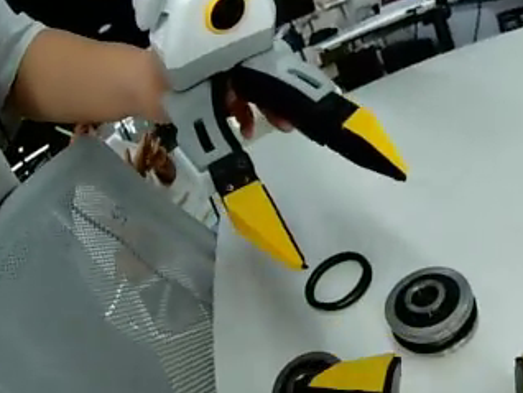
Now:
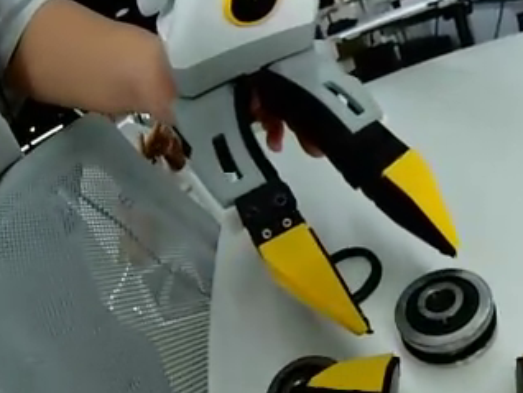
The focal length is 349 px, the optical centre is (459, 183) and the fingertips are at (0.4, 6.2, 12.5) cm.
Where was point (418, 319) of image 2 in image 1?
[406, 313]
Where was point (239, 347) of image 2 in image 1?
[244, 349]
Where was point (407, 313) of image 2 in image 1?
[395, 308]
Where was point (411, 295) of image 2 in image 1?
[399, 292]
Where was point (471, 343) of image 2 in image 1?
[455, 332]
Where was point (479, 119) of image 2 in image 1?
[459, 122]
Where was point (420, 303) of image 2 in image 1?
[407, 299]
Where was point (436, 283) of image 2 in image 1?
[421, 281]
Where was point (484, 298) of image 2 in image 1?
[464, 291]
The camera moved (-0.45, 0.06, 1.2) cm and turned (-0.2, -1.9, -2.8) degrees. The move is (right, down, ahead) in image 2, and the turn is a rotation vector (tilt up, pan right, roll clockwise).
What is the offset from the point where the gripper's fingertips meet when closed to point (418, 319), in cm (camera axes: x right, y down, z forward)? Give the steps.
In image 1: (406, 313)
Lens distortion: small
Corrected for the turn = (406, 313) rotated by (0.2, 1.9, 2.8) degrees = (412, 309)
Shift in y = 309 - 319 = -10 px
Pixels from centre = 309 - 183 = 126 px
Depth = (focal length * move down - pixels from centre * move ahead) / shift = (349 * 0.06 - 126 * 1.2) / (-10) = (20.94 - 151.2) / (-10) = -130.26 / (-10) = 13.0 cm
Right of the camera: about -1.6 cm
Down from the camera: about 5.4 cm
Offset = (right, down, depth) - fingertips = (-1.6, 5.4, 13.0) - (0.4, 6.2, 12.5) = (-2.0, -0.8, 0.5) cm
Between the fingers? maybe
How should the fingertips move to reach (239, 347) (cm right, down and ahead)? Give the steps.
In image 1: (244, 349)
Lens distortion: too large to triangulate
Estimated depth: about 15.3 cm
Right of the camera: about -12.5 cm
Down from the camera: about 9.3 cm
Offset = (right, down, depth) - fingertips = (-12.5, 9.3, 15.3) - (0.4, 6.2, 12.5) = (-12.9, 3.1, 2.8) cm
Between the fingers? no
